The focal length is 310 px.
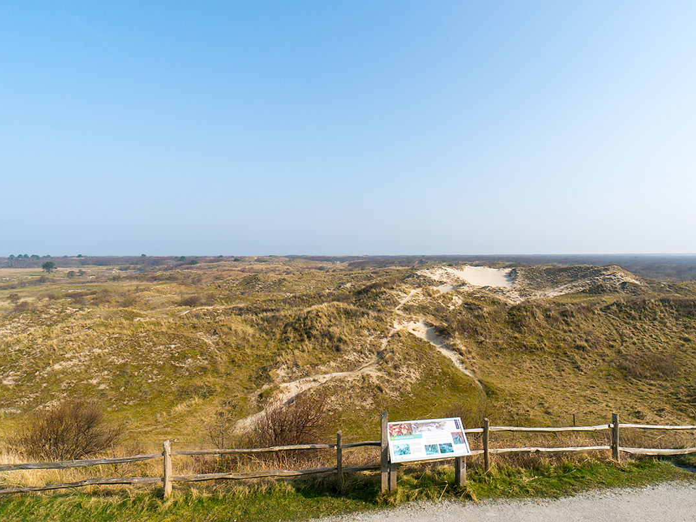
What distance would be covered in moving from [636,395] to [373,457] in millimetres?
22590

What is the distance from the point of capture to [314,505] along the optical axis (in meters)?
7.04

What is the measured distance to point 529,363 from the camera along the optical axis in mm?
26806

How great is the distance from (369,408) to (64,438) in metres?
14.5

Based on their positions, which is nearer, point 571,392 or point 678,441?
point 678,441

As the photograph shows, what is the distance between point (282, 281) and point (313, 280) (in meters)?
8.17

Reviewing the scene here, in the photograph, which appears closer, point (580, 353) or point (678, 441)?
point (678, 441)

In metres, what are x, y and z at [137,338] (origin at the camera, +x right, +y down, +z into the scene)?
(-16.88, 6.32, 23.81)

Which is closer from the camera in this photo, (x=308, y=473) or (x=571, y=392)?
(x=308, y=473)

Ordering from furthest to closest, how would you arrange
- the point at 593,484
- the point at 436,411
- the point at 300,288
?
the point at 300,288 > the point at 436,411 > the point at 593,484

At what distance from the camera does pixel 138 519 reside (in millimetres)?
6544

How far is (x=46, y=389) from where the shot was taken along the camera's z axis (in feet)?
58.0

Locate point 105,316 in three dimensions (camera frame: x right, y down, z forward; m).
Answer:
(-23.70, 5.54, 28.91)

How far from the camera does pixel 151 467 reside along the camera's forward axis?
30.1 ft

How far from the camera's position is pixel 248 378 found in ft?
71.9

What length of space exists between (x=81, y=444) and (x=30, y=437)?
169cm

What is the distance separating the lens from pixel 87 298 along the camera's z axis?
48256 mm

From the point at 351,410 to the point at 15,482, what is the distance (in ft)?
47.5

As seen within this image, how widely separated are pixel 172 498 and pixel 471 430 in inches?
298

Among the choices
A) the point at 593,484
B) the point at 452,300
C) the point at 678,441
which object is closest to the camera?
the point at 593,484

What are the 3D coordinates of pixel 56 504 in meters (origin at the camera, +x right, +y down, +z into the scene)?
(-6.83, 5.72, 6.86)

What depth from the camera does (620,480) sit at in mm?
8256

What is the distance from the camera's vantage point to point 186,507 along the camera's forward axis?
273 inches
